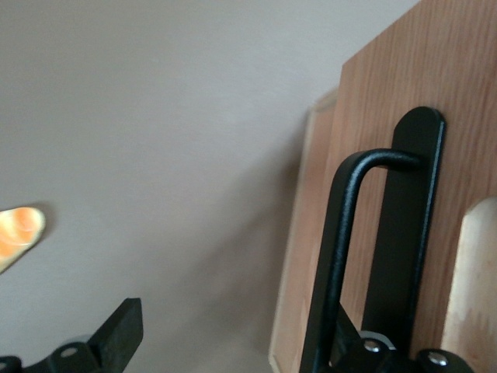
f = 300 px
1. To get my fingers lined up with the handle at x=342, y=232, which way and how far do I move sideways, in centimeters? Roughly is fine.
right by 5 cm
